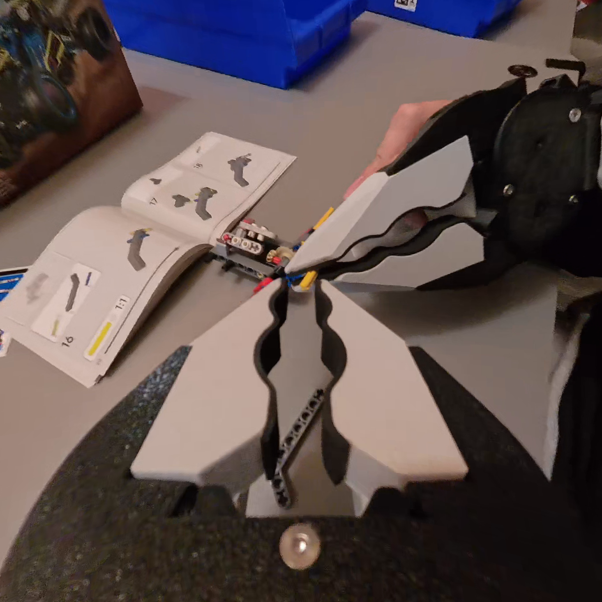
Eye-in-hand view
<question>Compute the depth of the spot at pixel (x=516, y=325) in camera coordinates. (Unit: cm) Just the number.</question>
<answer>22.4</answer>
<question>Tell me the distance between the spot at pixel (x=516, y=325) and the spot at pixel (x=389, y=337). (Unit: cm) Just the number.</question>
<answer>17.3</answer>
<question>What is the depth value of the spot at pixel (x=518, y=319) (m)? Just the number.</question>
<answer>0.227</answer>
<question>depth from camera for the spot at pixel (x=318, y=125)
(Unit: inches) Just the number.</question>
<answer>14.5</answer>
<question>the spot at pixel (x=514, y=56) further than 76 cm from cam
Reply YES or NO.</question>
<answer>NO.</answer>
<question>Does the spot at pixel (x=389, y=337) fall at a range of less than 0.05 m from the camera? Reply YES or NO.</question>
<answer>NO.</answer>
